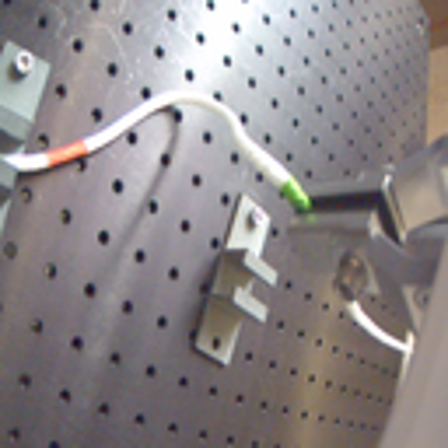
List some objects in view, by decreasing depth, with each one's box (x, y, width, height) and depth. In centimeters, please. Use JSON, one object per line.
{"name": "metal bracket", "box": [196, 196, 80, 168], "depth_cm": 23.6}
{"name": "metal bracket", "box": [0, 42, 49, 192], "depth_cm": 17.6}

